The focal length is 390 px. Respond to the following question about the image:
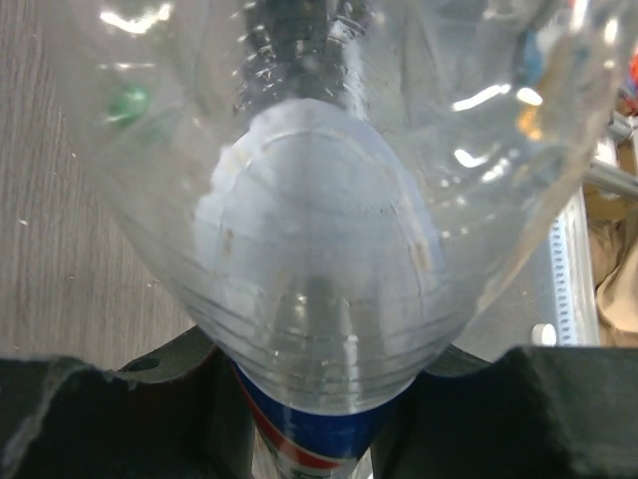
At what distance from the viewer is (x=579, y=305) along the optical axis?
56.3 centimetres

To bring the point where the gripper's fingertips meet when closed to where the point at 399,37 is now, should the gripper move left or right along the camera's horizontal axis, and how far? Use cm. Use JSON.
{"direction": "right", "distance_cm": 9.0}

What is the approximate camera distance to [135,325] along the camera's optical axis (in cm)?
24.6

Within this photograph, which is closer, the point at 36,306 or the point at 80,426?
the point at 80,426

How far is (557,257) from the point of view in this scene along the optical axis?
55.0cm

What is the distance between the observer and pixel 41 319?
0.219 m

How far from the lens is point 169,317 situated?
0.848ft

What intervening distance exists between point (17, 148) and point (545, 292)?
1.898ft

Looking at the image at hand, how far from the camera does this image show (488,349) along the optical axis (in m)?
0.439

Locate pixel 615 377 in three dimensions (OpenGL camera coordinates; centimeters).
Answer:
(2.8, -1.3, -3.7)

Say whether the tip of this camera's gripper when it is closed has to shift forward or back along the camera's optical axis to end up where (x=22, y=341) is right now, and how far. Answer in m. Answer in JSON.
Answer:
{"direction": "forward", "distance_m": 0.064}

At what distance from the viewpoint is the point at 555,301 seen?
0.533 meters

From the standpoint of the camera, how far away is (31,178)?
0.226 meters

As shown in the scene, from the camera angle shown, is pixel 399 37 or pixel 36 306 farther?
pixel 399 37

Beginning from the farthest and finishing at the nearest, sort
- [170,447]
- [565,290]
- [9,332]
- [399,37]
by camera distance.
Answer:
1. [565,290]
2. [399,37]
3. [9,332]
4. [170,447]

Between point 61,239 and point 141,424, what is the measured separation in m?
0.244

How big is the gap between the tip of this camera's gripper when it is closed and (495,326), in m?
0.377

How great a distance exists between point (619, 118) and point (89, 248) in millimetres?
836

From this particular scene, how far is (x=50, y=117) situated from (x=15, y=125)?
0.73 inches

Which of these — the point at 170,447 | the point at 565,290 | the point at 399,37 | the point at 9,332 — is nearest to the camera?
the point at 170,447

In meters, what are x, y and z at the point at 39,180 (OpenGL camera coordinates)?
(-0.165, 0.036, -0.228)

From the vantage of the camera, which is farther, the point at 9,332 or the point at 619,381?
the point at 9,332

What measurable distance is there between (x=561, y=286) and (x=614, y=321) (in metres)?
0.253

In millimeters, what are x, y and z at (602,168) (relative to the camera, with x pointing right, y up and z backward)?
(447, 116, -611)

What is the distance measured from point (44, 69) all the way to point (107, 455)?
28.6 cm

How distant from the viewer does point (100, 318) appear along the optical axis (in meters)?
0.236

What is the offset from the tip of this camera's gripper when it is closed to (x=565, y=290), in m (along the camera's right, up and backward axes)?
(0.351, -0.051, -0.399)
